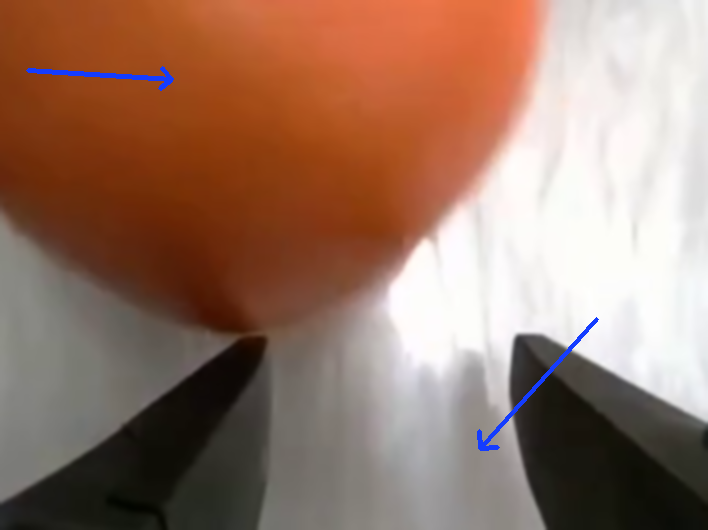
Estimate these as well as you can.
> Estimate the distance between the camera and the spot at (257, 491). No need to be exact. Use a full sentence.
Looking through the camera, the spot at (257, 491) is about 10 cm away.
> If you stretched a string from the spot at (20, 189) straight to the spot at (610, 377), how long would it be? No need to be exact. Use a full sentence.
From the spot at (20, 189) to the spot at (610, 377) it is 7 cm.
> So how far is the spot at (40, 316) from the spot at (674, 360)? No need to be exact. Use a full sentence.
A string stretched from the spot at (40, 316) to the spot at (674, 360) would measure 11 cm.
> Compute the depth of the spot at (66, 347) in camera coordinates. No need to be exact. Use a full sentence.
The distance between the lens and the spot at (66, 347) is 12 cm.
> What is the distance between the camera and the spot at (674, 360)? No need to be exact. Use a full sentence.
In this image, the depth of the spot at (674, 360) is roughly 13 cm.
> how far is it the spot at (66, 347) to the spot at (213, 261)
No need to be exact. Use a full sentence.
The real-world distance between the spot at (66, 347) and the spot at (213, 261) is approximately 5 cm.
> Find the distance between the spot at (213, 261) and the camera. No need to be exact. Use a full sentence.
From where the picture was taken, the spot at (213, 261) is about 9 cm away.
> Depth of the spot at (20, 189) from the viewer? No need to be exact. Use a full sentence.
The spot at (20, 189) sits 8 cm from the camera.
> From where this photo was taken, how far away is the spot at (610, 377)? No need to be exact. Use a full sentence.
Along the camera's viewing axis, the spot at (610, 377) is 9 cm out.
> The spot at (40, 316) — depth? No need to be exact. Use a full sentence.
From the viewpoint of this photo, the spot at (40, 316) is 13 cm away.
